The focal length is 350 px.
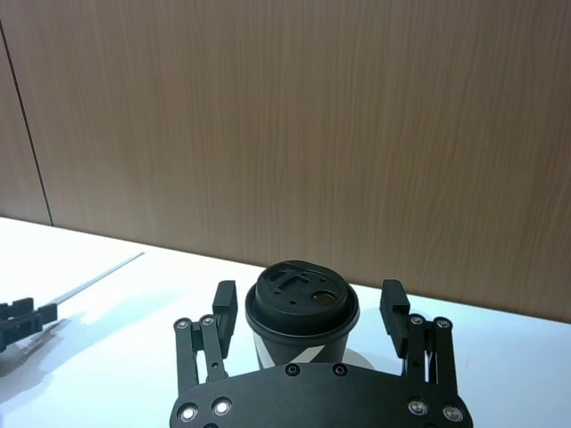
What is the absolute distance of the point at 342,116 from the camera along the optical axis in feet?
1.332

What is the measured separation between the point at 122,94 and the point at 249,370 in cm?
40.1

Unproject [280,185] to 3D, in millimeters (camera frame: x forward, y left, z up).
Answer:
(462, 9, 38)

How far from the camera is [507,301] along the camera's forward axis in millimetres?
425

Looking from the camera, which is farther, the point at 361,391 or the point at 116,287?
the point at 116,287

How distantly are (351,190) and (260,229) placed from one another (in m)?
0.142

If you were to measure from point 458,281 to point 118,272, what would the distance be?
0.460m

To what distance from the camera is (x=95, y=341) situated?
0.374 metres

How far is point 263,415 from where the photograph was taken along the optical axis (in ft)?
0.338

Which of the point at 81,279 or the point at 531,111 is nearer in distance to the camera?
the point at 531,111

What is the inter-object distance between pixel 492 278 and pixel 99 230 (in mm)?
601

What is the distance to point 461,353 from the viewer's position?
364 mm

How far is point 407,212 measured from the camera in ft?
1.390

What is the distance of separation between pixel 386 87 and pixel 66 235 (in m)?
0.564

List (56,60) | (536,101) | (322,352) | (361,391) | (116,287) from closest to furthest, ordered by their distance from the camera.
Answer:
(361,391), (322,352), (536,101), (116,287), (56,60)

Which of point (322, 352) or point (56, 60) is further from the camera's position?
point (56, 60)

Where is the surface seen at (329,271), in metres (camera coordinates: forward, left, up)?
(0.299, -0.036, -0.049)

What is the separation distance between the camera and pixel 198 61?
1.427 ft

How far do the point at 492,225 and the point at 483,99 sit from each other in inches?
5.56

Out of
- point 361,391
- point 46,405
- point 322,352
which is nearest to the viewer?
point 361,391

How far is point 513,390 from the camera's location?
326 millimetres

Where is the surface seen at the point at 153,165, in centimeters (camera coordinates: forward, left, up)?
(51.4, 19.6, 7.2)

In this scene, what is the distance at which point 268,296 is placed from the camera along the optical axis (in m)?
0.271
